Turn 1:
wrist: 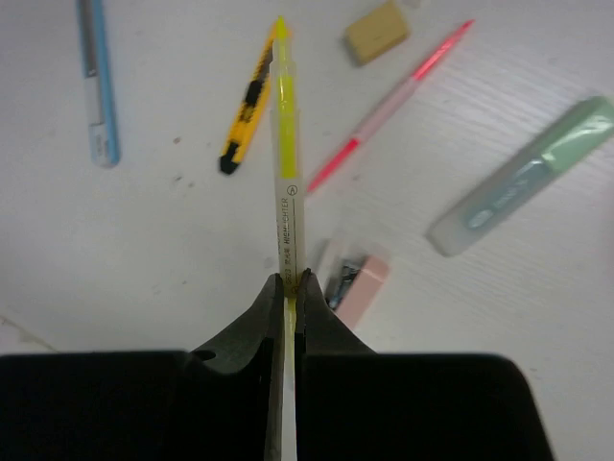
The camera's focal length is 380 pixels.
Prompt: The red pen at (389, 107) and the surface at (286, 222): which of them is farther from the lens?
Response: The red pen at (389, 107)

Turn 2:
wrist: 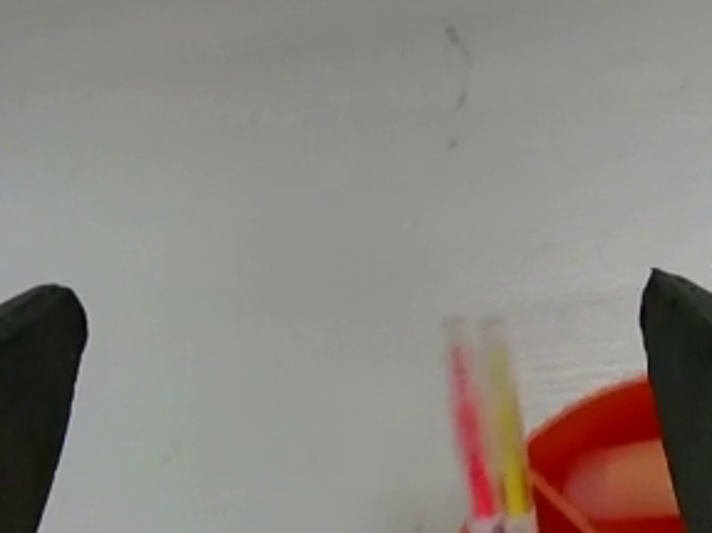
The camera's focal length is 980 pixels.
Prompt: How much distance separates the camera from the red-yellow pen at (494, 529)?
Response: 25.9 cm

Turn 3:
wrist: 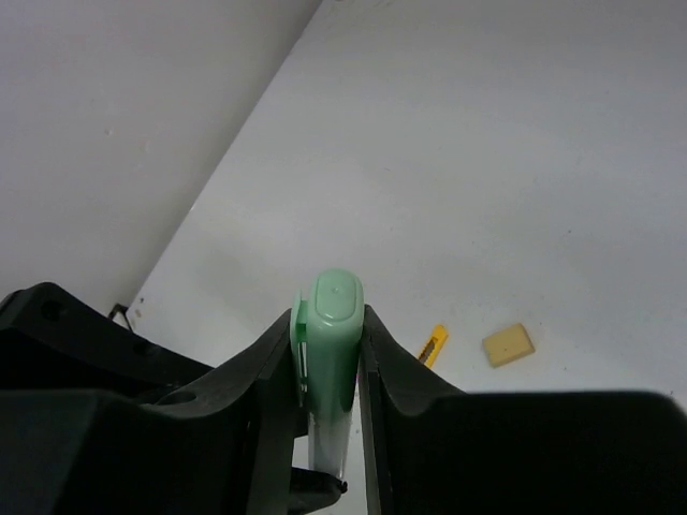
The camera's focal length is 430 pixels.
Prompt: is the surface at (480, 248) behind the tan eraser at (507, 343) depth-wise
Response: Yes

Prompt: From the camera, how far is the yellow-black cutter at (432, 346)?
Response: 36.6 cm

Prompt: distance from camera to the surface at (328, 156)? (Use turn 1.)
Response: 24.8 cm

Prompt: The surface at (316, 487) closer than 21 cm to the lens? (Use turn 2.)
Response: No

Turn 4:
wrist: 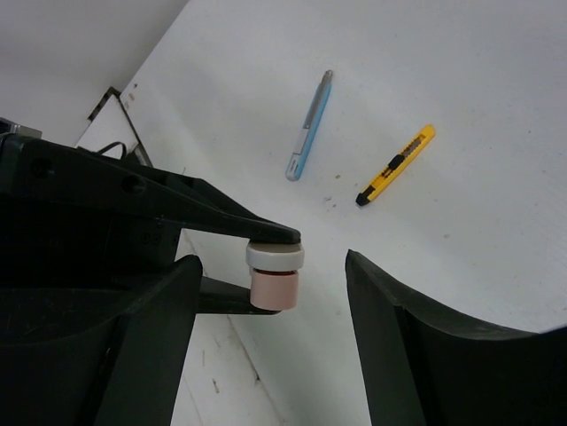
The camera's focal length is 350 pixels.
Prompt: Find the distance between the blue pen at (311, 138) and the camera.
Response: 41.4 cm

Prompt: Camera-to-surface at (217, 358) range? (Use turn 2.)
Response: 40.4 cm

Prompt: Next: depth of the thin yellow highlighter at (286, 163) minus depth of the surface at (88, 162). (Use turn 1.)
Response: -16.6 cm

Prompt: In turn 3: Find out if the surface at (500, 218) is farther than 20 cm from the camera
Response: Yes

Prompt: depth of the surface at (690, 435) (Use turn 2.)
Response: 12.8 cm

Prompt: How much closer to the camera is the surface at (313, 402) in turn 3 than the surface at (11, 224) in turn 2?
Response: 32.2 cm

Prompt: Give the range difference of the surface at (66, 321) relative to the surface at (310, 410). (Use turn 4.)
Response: -25.6 cm

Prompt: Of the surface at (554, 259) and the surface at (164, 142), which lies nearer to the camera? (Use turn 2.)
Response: The surface at (554, 259)

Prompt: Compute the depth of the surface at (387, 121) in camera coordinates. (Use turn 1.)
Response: 23.6 cm

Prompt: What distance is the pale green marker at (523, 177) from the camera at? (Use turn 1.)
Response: 21.5 cm

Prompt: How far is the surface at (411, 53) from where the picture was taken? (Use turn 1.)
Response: 22.8 cm

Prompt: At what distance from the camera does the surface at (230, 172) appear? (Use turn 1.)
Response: 25.5 cm

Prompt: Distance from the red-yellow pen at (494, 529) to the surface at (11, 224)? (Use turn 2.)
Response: 28.5 cm

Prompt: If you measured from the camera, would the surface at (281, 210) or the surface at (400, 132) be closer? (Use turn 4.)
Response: The surface at (400, 132)

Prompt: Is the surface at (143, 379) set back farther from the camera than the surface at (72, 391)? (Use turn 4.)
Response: Yes

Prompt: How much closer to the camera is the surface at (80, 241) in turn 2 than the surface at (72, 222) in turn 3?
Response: 27.4 cm

